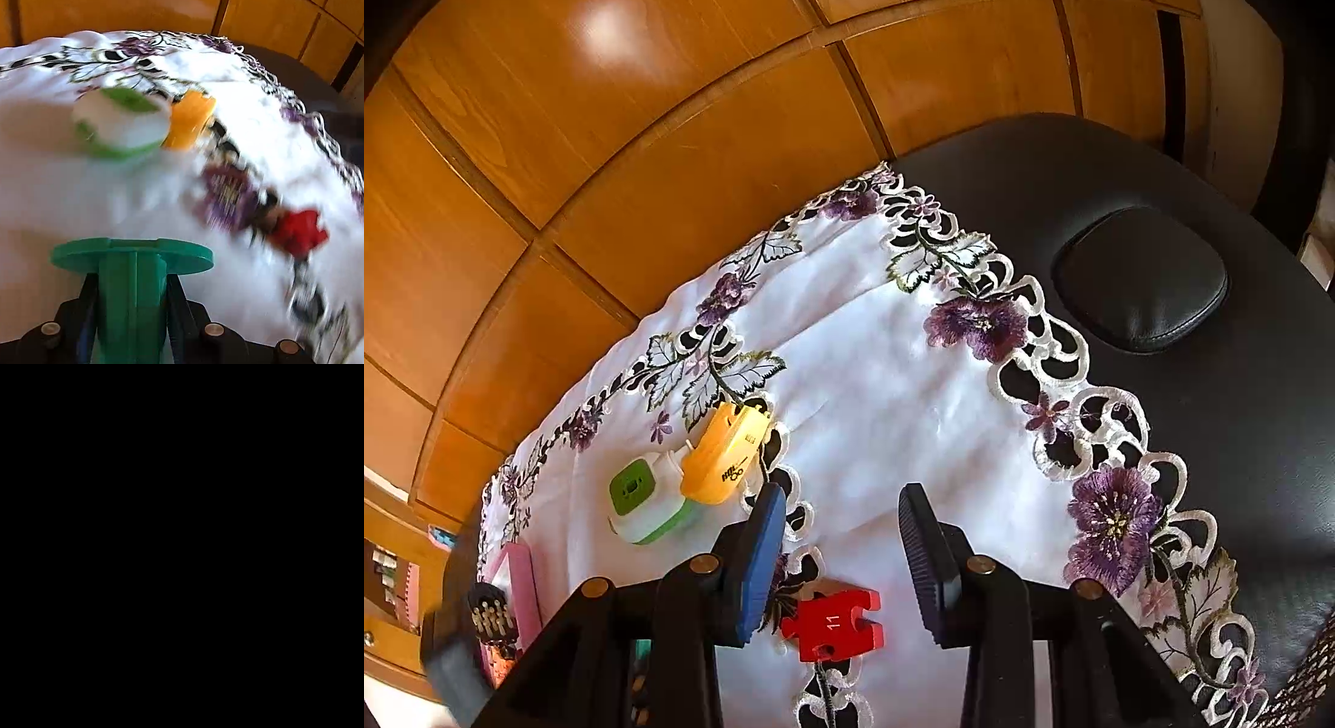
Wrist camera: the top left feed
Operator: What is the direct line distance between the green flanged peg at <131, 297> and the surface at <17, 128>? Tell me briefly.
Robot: Looks like 161 mm.
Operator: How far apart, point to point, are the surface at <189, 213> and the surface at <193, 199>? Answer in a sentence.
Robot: It's about 11 mm.
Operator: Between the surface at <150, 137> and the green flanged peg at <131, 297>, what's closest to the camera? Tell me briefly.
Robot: Should be the green flanged peg at <131, 297>.
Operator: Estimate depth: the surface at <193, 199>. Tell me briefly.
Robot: Roughly 168 mm from the viewpoint.
